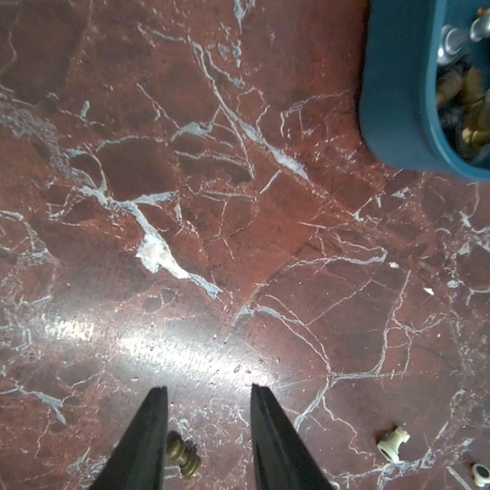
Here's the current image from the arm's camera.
The forward distance from the fingertips along the approach axis to the white elbow fitting at 397,437 is nine centimetres.
Relative to the gripper, the white elbow fitting at 397,437 is on the right.
In the end effector's frame, the white elbow fitting at 397,437's up/down displacement from the approach line is nineteen centimetres down.
